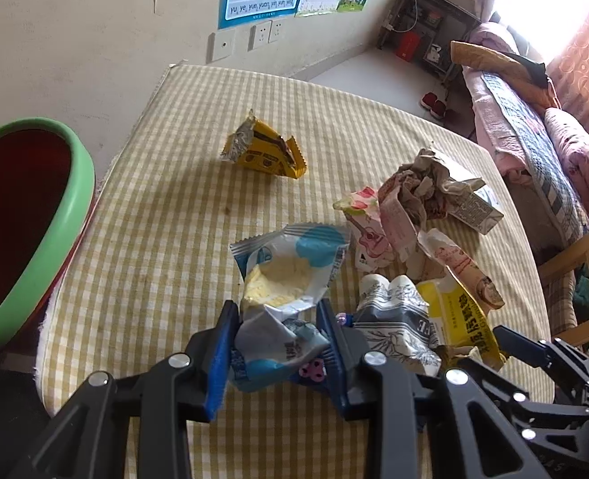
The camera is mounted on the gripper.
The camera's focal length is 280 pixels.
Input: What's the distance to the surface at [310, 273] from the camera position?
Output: About 126 mm
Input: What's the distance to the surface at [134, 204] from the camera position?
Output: About 192 mm
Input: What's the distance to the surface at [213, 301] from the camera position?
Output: About 174 mm
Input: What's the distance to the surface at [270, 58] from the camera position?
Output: About 827 mm
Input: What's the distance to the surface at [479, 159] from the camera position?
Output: About 378 mm
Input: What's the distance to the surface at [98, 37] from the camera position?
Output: About 281 mm
